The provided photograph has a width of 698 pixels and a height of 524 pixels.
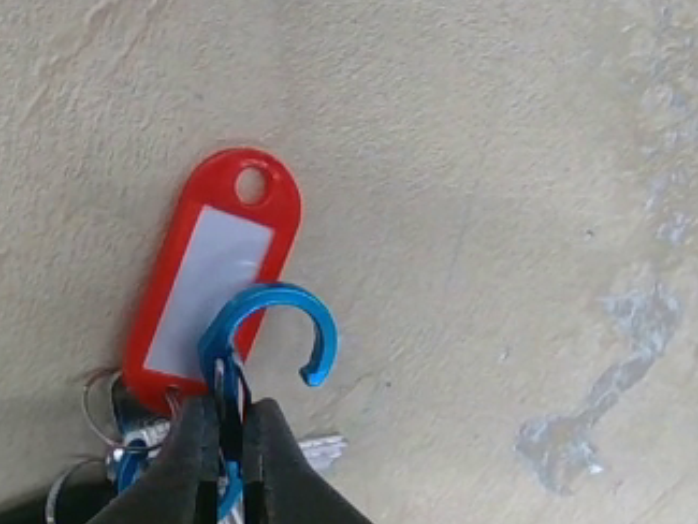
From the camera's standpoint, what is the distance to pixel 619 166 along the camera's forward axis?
192mm

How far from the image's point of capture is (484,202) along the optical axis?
6.93 inches

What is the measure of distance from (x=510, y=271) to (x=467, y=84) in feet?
0.14

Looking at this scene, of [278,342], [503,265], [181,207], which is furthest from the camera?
[503,265]

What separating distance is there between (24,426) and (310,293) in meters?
0.06

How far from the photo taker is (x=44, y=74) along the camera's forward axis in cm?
12.2

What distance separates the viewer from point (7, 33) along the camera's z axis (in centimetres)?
11.7

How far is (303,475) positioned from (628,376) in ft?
0.46

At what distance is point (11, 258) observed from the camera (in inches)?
5.06

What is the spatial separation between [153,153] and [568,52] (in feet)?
0.28

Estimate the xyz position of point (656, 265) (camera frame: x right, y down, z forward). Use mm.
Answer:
(72, 1, 211)

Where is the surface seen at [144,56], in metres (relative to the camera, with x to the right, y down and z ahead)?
(-0.031, -0.031, 0.129)

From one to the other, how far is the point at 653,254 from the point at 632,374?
33mm

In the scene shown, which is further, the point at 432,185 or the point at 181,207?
the point at 432,185

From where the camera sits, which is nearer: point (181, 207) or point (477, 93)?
point (181, 207)

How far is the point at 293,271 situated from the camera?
0.16 m

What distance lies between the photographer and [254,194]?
0.15 m

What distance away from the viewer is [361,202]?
16.0cm

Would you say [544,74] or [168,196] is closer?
[168,196]

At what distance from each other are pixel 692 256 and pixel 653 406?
0.141 ft

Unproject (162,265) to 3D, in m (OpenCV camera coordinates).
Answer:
(-0.032, 0.001, 0.141)

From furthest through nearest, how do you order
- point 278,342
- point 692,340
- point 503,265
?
point 692,340
point 503,265
point 278,342

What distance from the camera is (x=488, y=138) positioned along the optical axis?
17.0 cm
